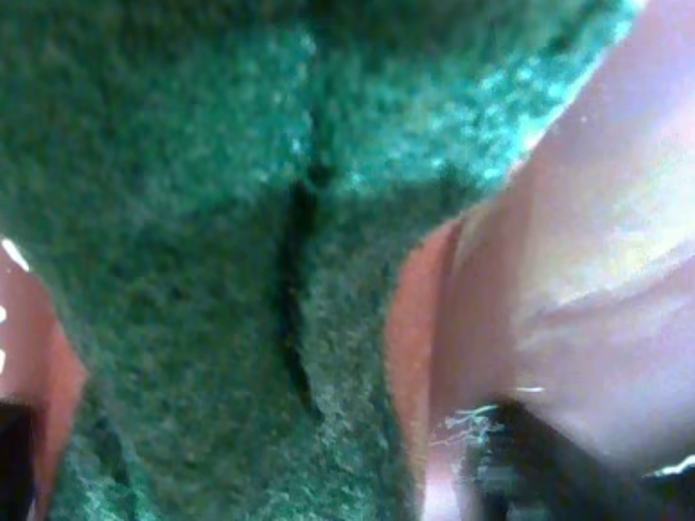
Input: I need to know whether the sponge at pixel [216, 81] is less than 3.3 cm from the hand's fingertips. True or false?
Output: False
